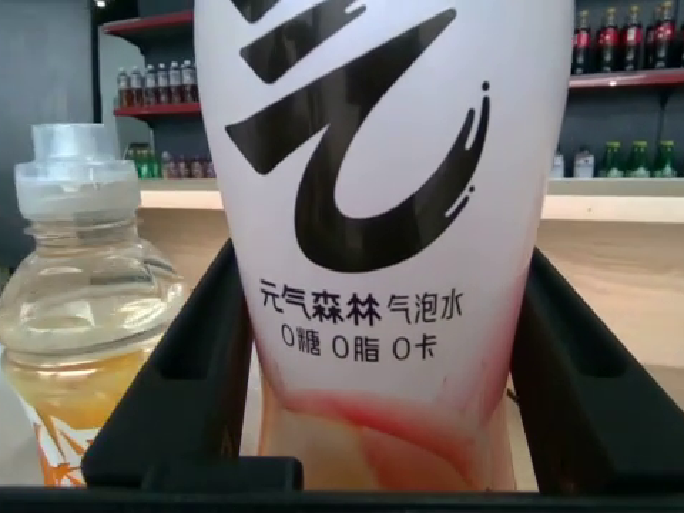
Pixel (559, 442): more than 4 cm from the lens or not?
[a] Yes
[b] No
a
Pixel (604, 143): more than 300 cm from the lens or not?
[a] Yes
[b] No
b
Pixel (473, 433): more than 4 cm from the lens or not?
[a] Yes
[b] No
a
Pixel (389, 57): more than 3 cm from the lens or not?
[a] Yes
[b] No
a
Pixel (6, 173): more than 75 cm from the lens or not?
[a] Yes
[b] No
b
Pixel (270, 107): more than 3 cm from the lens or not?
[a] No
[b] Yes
b
